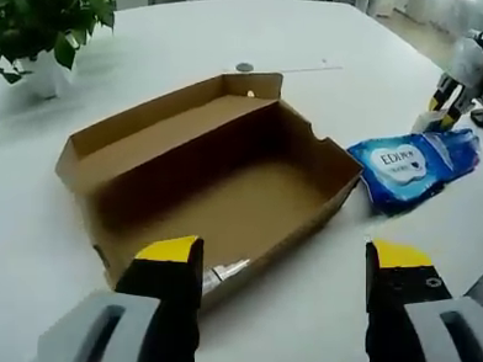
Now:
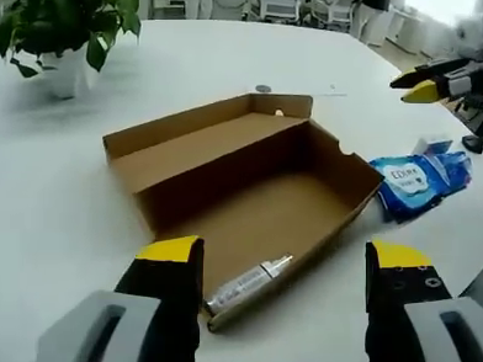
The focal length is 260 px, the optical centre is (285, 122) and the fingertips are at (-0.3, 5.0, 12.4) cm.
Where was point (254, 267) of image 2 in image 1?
[224, 261]
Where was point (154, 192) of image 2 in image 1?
[117, 187]
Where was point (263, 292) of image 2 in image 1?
[232, 286]
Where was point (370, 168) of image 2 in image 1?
[346, 154]
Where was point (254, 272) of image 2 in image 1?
[223, 267]
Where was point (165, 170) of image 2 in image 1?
[129, 163]
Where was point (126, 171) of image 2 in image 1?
[90, 168]
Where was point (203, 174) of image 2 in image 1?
[165, 165]
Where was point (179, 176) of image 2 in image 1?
[137, 169]
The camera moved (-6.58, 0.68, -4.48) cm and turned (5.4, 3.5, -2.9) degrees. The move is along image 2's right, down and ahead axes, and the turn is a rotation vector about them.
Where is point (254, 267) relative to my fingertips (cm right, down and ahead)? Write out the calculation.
Match in image 1: (224, 261)
Lens distortion: too large to triangulate
Depth ≈ 28.4 cm
Right of the camera ≈ -3.8 cm
Down from the camera ≈ 17.9 cm
From the fingertips = (right, down, depth) - fingertips = (-3.8, 17.9, 28.4) - (-0.3, 5.0, 12.4) = (-3.5, 12.9, 16.0) cm
Would the fingertips close on that exact spot? no
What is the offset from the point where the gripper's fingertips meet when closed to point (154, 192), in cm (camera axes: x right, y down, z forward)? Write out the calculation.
Match in image 1: (117, 187)
Lens distortion: too large to triangulate
Depth ≈ 25.5 cm
Right of the camera ≈ -14.5 cm
Down from the camera ≈ 7.8 cm
From the fingertips = (right, down, depth) - fingertips = (-14.5, 7.8, 25.5) - (-0.3, 5.0, 12.4) = (-14.2, 2.8, 13.1) cm
Would the fingertips close on that exact spot? no
